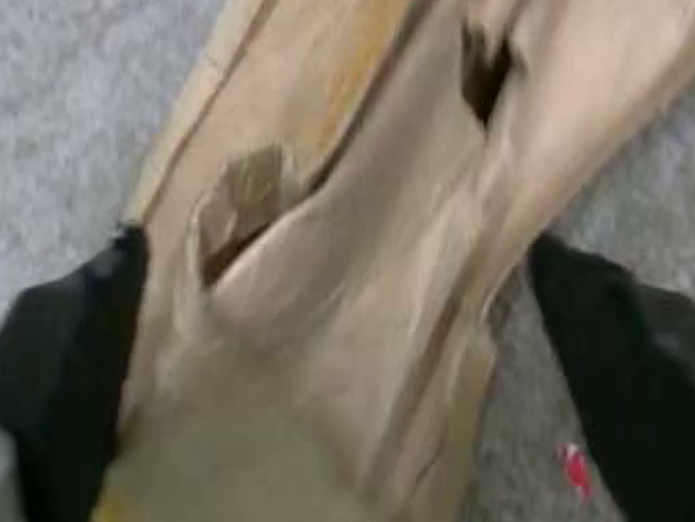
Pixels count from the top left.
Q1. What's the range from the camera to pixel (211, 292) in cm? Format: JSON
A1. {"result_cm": 10.6}

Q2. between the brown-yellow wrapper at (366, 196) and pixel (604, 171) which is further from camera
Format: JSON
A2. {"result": "pixel (604, 171)"}

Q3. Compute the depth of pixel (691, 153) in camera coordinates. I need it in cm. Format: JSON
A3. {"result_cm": 14.9}

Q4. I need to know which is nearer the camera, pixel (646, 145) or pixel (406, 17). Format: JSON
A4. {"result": "pixel (406, 17)"}

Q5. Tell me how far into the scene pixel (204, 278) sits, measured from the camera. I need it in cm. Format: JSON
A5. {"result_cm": 10.7}

